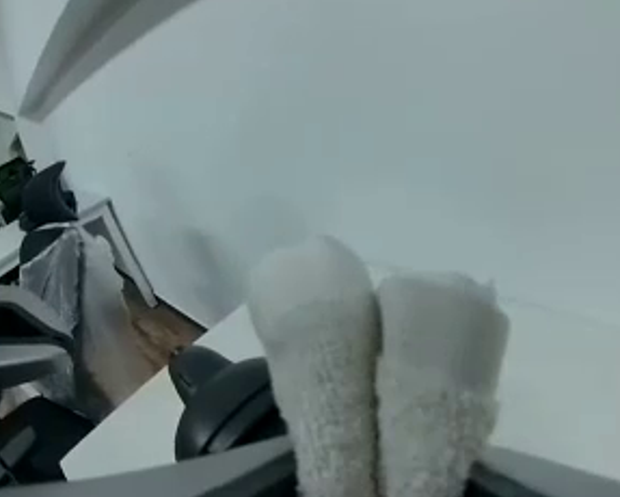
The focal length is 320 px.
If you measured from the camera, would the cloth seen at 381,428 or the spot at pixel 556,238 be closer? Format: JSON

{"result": "cloth seen at 381,428"}

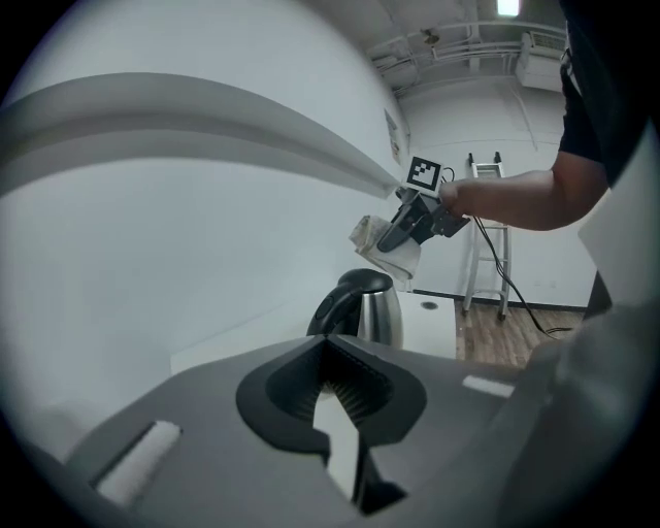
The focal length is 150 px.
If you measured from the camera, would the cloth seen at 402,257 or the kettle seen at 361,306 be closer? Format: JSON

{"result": "kettle"}

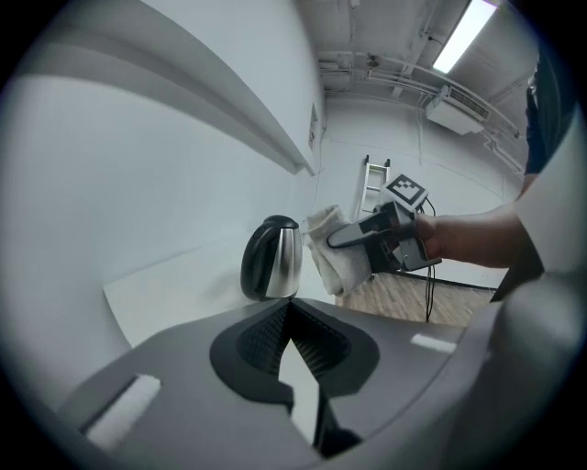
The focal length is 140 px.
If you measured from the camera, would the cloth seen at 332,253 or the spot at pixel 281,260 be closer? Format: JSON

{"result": "cloth seen at 332,253"}

